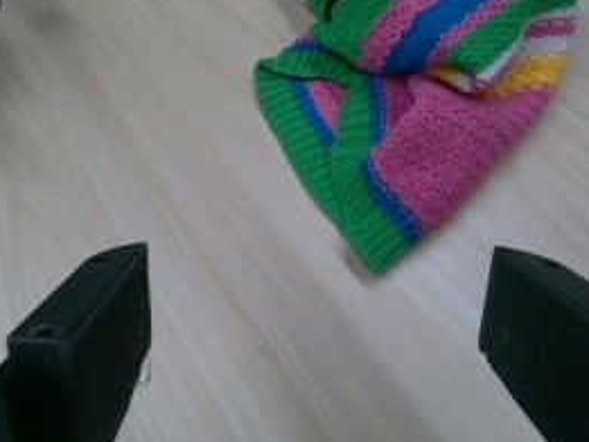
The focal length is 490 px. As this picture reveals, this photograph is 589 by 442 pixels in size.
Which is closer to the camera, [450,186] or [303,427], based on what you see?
[303,427]

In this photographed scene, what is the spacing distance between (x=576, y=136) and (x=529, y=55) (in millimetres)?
39

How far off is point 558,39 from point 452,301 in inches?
4.69

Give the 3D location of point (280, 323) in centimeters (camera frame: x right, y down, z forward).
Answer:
(-0.5, 4.0, 19.0)

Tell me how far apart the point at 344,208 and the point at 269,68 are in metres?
0.086

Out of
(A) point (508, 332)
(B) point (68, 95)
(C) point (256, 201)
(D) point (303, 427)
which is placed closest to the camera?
(A) point (508, 332)

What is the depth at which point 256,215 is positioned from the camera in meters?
0.214

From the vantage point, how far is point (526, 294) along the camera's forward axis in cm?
8.5

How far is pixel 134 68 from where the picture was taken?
10.63 inches

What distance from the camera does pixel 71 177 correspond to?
240 mm

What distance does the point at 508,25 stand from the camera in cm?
18.7

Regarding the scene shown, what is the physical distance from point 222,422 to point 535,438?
0.346 feet

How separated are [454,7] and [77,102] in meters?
0.195

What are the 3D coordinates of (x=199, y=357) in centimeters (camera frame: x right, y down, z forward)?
(-3.7, 5.3, 18.7)

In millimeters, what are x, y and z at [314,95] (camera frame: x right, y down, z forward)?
(9, -60, 237)

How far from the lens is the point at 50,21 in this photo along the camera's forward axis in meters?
0.303

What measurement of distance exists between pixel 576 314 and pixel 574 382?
0.010m

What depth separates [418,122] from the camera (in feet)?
0.618

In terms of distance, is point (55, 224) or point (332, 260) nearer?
point (332, 260)

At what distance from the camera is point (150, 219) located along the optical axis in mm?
221

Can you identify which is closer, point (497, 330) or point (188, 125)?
point (497, 330)

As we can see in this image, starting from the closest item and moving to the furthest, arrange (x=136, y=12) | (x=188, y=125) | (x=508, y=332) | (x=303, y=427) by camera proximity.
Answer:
(x=508, y=332), (x=303, y=427), (x=188, y=125), (x=136, y=12)

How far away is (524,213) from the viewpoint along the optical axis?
198mm
